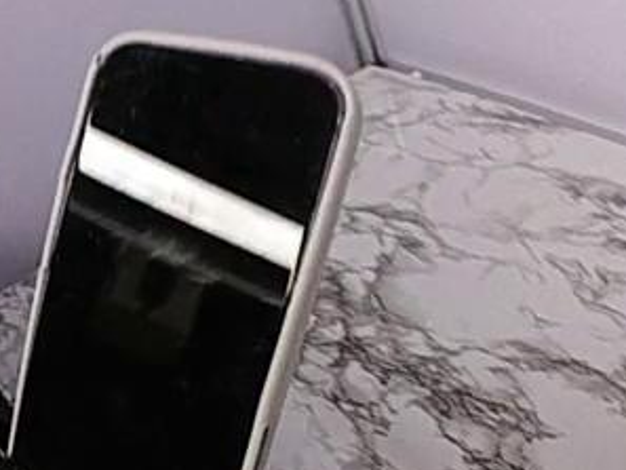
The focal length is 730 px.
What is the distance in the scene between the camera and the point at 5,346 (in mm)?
621

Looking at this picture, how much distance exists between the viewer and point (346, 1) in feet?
2.877

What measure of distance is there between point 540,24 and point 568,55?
0.040 m

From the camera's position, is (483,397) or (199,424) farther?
(483,397)

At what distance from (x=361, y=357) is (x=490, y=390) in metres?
0.096

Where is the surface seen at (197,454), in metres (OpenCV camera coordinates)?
(-0.028, 0.053, 0.169)

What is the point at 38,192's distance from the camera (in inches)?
29.03

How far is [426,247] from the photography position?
22.37 inches

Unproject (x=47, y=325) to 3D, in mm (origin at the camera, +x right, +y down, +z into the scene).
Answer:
(-72, 24, 186)

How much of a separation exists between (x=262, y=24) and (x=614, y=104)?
1.349ft

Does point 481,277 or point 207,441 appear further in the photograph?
point 481,277

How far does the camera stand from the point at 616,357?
0.430 metres

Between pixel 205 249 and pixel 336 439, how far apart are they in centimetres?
30.2

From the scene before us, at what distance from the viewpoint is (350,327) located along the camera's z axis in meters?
0.521

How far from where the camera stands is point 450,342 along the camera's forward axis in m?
0.483

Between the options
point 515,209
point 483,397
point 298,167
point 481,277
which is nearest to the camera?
point 298,167

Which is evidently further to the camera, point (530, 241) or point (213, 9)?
point (213, 9)

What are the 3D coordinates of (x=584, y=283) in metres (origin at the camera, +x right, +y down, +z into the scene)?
(0.192, 0.032, 0.489)

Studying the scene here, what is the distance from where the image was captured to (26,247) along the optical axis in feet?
2.448

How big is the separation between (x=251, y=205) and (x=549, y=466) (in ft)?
0.974

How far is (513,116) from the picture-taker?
0.690 metres

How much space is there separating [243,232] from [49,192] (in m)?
0.638

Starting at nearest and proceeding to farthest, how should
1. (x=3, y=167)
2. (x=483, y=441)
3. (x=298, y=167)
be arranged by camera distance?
1. (x=298, y=167)
2. (x=483, y=441)
3. (x=3, y=167)
